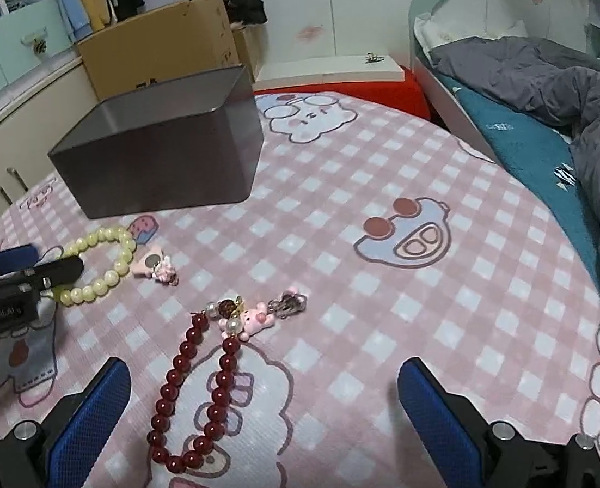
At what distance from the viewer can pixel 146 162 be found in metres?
0.197

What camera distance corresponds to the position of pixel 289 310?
6.21 inches

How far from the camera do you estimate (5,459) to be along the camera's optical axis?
39 mm

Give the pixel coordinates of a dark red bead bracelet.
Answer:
(199,392)

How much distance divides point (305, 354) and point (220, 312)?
4.5cm

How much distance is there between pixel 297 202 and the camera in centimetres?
21.3

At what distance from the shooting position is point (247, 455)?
0.370ft

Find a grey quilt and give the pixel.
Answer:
(591, 141)

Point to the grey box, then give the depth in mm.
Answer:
[166, 169], 202 mm

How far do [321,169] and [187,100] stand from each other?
0.122 meters

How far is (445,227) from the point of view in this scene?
18.6 centimetres

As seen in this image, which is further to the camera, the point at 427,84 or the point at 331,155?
the point at 427,84

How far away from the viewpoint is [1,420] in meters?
0.117

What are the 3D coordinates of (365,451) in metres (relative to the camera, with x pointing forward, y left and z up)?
(0.110, -0.027, -0.078)

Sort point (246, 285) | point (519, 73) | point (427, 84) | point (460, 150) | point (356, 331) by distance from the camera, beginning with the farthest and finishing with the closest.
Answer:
point (427, 84)
point (519, 73)
point (460, 150)
point (246, 285)
point (356, 331)

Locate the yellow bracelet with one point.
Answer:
(101, 267)

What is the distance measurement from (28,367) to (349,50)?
1720mm

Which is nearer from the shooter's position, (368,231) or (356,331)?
(356,331)

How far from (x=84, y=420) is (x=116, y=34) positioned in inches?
43.61

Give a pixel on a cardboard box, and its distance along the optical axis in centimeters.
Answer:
(166, 43), 82.3 centimeters

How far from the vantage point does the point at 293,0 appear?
1281mm

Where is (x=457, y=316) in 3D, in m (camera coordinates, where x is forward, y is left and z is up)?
(0.146, -0.076, -0.033)
